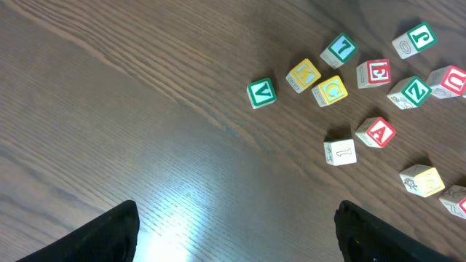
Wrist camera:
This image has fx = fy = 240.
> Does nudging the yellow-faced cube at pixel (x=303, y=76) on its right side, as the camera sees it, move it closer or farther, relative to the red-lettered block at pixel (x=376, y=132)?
farther
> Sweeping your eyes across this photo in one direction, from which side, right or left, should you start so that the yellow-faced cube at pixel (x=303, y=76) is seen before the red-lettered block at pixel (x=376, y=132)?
left
